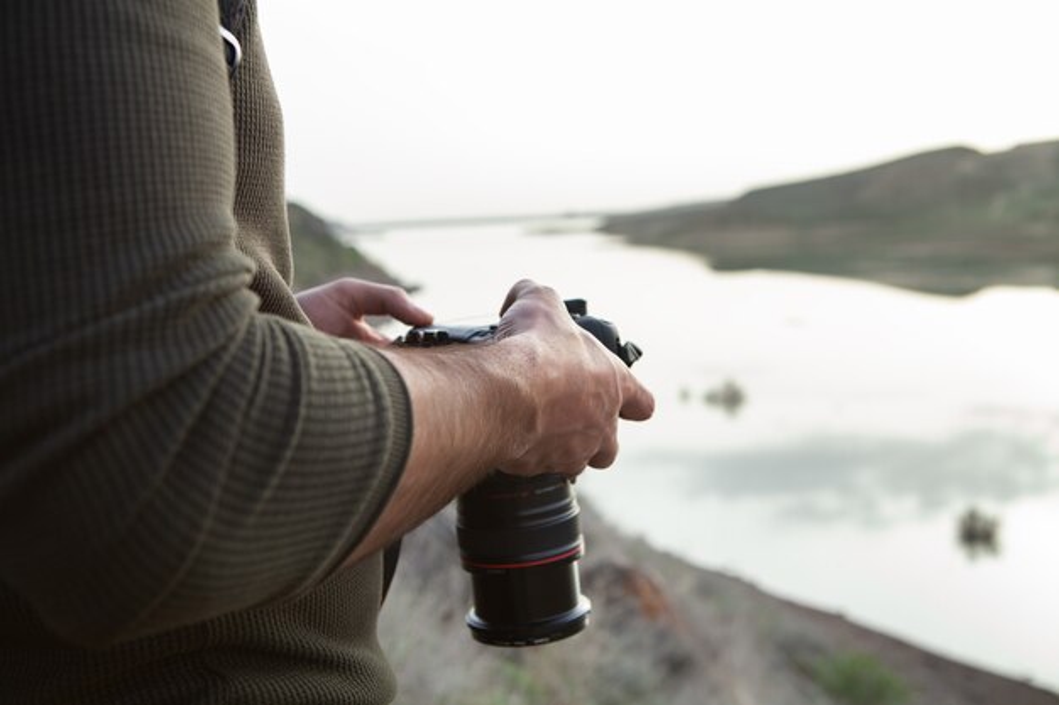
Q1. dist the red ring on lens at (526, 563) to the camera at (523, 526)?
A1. 2.7 cm.

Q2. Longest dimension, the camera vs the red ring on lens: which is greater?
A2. The camera.

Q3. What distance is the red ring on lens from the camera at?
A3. 114.5 cm.

